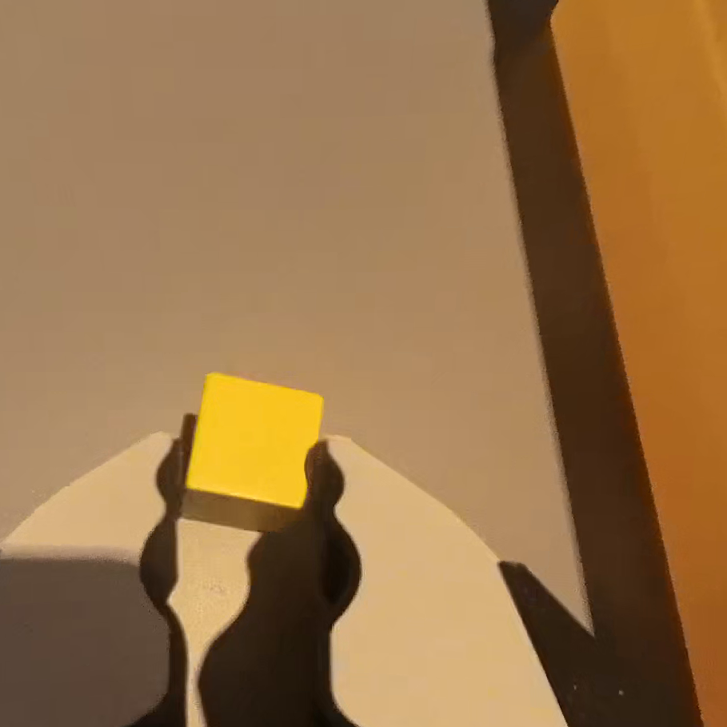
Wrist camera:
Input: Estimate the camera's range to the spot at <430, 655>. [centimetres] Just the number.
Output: 7.4
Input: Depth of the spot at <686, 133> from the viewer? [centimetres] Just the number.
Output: 17.6
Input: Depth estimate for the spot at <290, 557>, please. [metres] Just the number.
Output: 0.144
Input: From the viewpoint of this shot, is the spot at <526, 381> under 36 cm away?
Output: Yes.
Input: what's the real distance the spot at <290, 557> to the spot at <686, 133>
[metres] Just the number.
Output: 0.133
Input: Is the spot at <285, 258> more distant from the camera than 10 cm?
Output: Yes.
